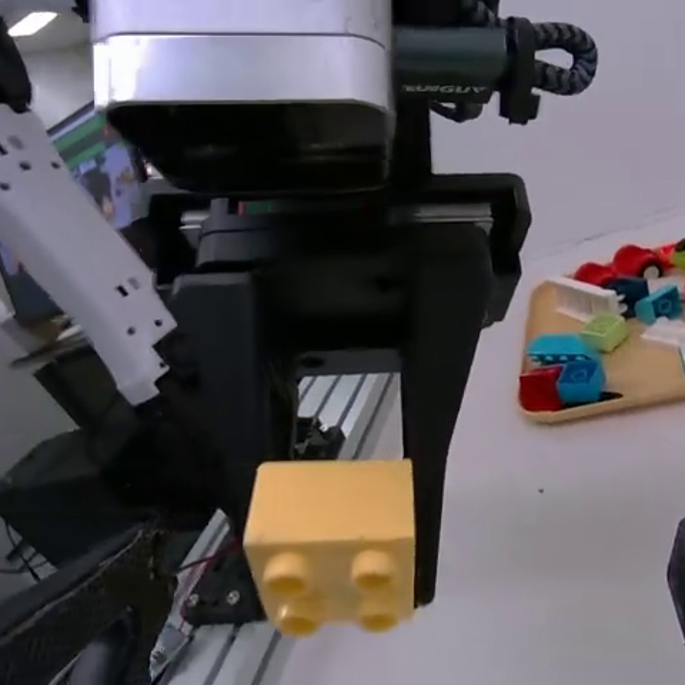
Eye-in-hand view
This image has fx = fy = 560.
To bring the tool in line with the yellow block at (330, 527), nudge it left.
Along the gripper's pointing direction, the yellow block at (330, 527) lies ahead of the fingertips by 8 mm.
